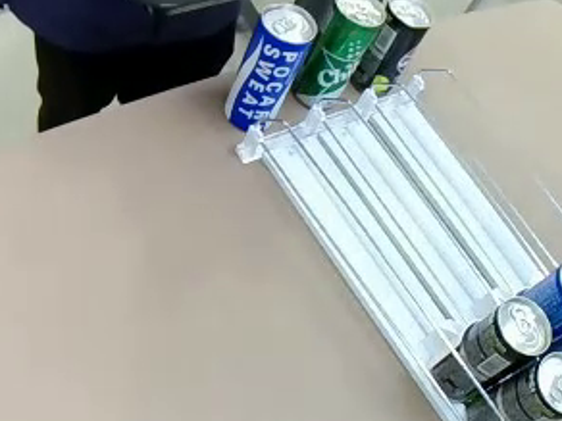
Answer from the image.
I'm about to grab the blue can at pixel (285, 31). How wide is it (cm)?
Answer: about 5.0 centimetres
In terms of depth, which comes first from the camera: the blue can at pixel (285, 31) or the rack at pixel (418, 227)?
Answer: the blue can
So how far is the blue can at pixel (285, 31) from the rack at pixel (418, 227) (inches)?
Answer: about 9.4 inches
